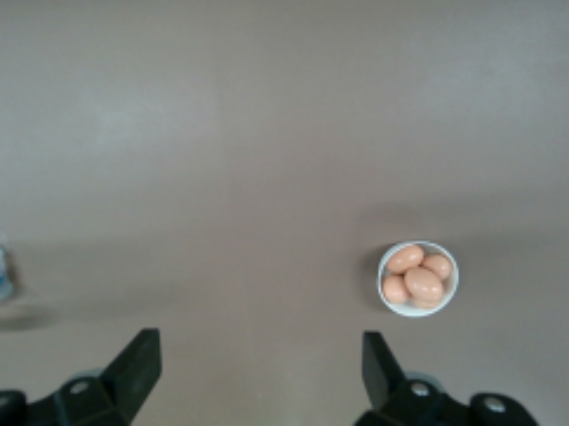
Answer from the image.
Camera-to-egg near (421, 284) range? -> Around 48.2 cm.
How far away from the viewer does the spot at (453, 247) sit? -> Around 54.1 cm.
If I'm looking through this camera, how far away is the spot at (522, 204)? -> Around 52.5 cm.
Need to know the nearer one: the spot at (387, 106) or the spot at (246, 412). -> The spot at (387, 106).
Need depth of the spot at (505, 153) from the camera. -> Around 51.0 cm.
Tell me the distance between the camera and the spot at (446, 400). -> Around 10.4 cm.
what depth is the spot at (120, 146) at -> Around 52.0 cm.
